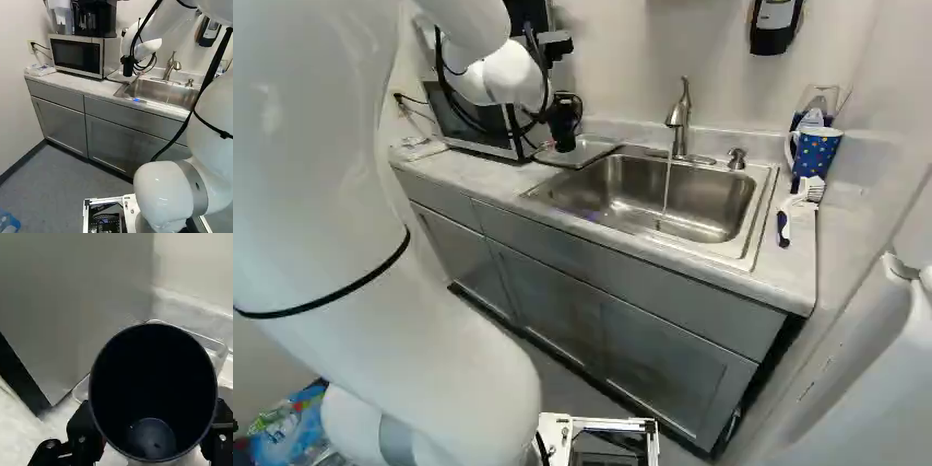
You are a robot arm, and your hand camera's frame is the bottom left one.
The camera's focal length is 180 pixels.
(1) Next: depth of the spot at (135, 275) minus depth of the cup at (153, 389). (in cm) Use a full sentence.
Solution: Compared with the cup at (153, 389), the spot at (135, 275) is farther from the lens by 22.2 cm.
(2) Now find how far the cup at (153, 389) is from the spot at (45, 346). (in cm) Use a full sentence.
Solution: The vector from the spot at (45, 346) to the cup at (153, 389) has a length of 18.4 cm.
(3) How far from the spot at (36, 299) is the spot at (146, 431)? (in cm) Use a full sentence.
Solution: The Euclidean distance from the spot at (146, 431) to the spot at (36, 299) measures 20.7 cm.
